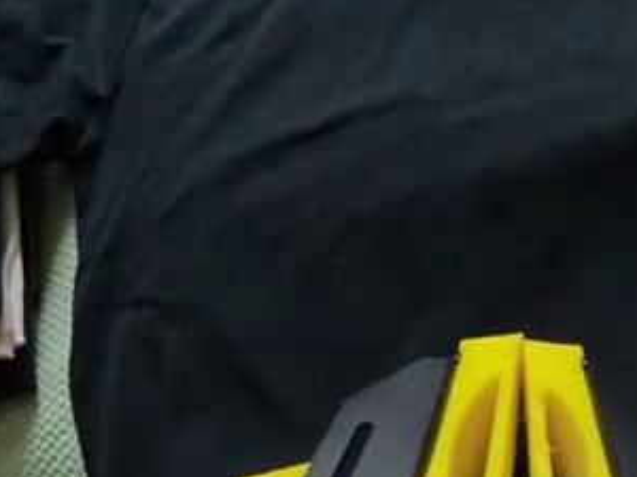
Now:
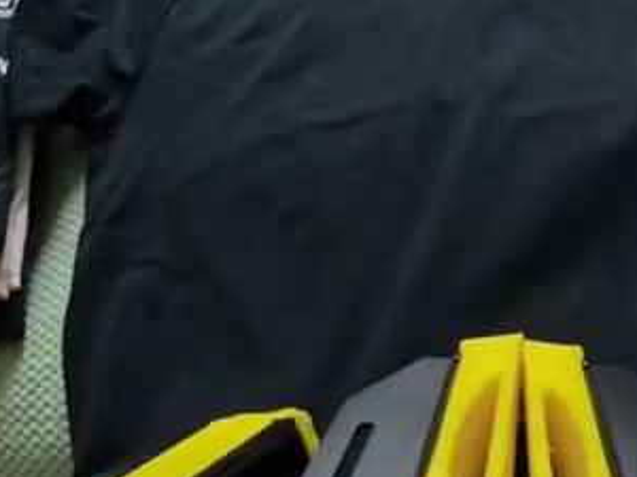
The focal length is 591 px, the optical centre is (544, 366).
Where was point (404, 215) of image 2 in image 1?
[394, 236]
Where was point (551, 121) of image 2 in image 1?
[546, 113]
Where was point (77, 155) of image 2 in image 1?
[64, 190]
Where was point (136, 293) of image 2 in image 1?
[136, 337]
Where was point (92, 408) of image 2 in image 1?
[106, 455]
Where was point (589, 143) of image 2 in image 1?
[590, 136]
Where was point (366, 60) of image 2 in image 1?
[342, 55]
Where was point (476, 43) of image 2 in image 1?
[460, 23]
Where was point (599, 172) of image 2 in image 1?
[603, 172]
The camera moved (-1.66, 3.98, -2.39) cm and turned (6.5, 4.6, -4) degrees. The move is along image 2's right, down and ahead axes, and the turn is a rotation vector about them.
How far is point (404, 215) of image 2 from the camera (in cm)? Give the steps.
Match in image 1: (394, 236)
Lens distortion: small
With the camera's turn undone = (394, 236) rotated by (-6.5, -4.6, 4) degrees = (353, 291)
Disparity in y = 291 - 215 = 76 px
Pixels from centre = 291 - 366 = -75 px
Depth = (focal length * move down - pixels from centre * move ahead) / disparity = (591 * 3.98 - (-75) * (-2.39)) / 76 = (2352.18 - 179.25) / 76 = 2172.93 / 76 = 28.6 cm
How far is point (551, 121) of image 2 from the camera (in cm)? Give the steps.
Match in image 1: (546, 113)
Lens distortion: too large to triangulate
Depth by eye: about 28.8 cm
